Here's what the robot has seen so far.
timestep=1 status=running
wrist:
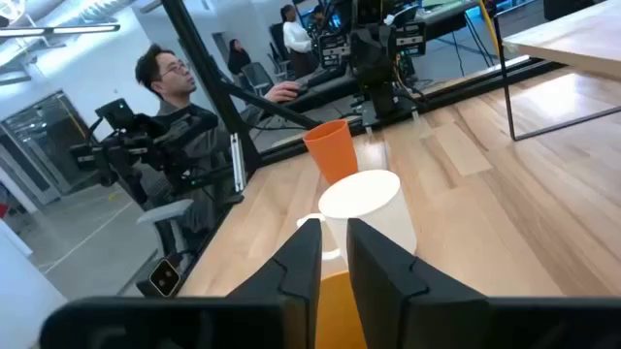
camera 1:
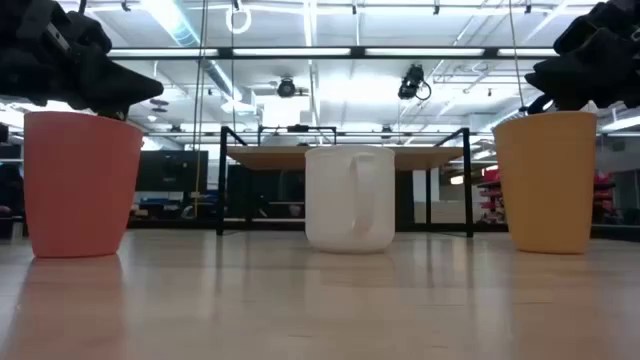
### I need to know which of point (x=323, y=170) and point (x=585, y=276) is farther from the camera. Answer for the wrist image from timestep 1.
point (x=323, y=170)

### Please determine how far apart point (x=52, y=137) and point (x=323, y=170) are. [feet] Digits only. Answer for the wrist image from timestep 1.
17.2

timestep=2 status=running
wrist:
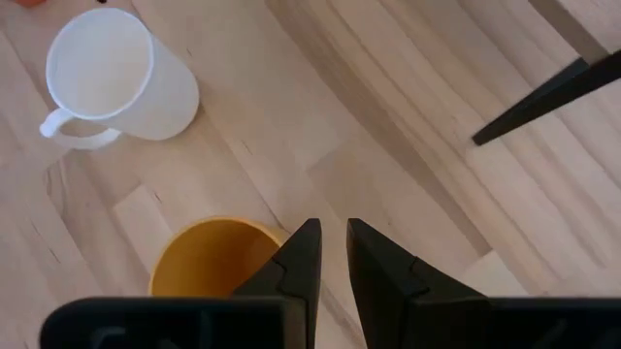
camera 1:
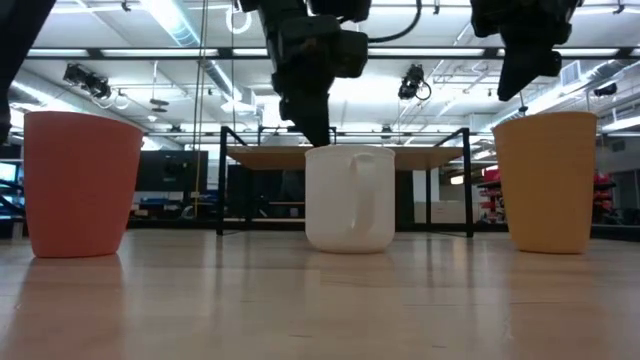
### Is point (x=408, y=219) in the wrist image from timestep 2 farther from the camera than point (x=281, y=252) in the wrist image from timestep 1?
Yep.

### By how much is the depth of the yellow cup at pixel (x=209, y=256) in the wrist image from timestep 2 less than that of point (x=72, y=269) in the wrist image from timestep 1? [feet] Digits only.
8.6

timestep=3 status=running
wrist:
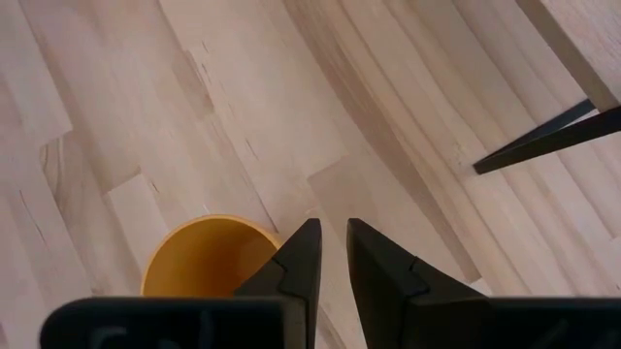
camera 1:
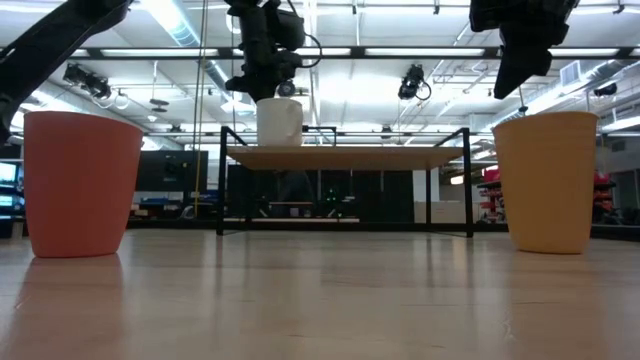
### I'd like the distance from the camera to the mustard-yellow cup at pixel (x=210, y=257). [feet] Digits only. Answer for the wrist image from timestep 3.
0.8

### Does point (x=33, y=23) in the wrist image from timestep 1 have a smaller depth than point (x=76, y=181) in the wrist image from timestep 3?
Nope.

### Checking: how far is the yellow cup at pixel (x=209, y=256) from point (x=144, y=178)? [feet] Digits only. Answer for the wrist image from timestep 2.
0.5

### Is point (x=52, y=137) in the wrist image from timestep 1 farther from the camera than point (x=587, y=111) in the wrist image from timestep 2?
Yep.

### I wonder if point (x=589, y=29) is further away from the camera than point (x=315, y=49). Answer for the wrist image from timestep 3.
Nope.

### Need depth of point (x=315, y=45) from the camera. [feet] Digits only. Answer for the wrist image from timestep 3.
1.0

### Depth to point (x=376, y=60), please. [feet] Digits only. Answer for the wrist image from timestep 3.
1.0

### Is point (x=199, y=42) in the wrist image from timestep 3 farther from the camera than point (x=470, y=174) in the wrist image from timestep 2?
Yep.

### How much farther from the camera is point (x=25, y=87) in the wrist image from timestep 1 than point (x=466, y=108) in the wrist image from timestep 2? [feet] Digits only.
12.6

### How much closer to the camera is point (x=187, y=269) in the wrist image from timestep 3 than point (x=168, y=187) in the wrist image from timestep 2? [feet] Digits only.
0.4

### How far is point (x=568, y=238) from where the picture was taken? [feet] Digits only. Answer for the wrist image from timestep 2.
0.9

